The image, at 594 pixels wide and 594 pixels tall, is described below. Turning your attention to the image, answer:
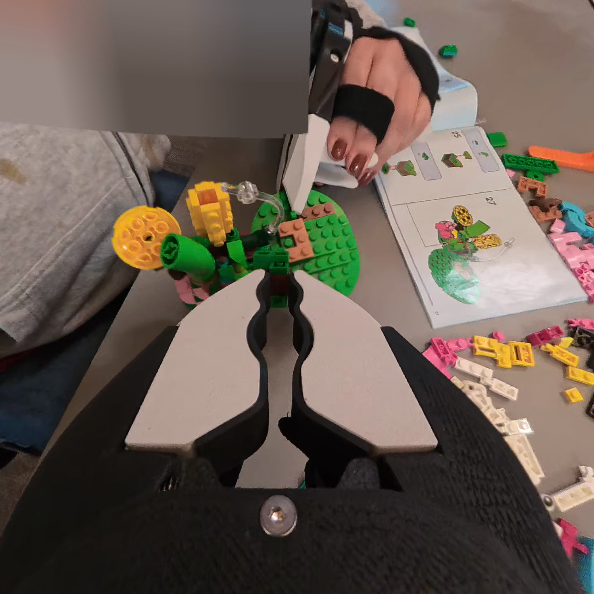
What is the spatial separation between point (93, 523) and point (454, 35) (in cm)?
55.9

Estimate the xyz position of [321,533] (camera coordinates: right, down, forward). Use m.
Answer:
(0.004, 0.035, 0.048)

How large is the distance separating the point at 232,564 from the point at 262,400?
0.105 feet

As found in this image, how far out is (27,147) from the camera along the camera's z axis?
0.17 meters

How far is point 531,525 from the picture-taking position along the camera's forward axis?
54 mm

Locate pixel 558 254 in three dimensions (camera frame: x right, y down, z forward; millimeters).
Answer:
(212, -35, 272)

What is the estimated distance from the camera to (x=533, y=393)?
224 mm

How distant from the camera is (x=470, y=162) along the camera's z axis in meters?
0.31

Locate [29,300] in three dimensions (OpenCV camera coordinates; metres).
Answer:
(-0.172, 0.002, 0.196)

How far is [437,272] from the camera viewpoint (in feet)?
0.85

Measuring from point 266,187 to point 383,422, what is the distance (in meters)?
0.26

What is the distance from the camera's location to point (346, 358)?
85mm

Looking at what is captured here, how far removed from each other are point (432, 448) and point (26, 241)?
0.23 m

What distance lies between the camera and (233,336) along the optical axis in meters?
0.09

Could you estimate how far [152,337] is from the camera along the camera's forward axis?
8.83 inches

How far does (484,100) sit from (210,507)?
447 mm

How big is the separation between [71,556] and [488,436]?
0.247 feet

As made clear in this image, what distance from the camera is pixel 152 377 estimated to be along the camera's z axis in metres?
0.08
